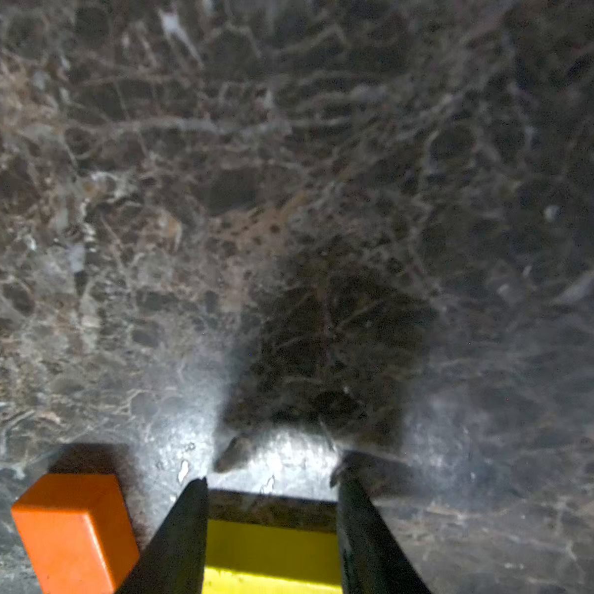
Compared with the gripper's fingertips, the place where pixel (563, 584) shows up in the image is lower.
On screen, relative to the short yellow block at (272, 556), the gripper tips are higher.
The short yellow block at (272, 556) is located 1.7 centimeters from the end effector's fingertips.
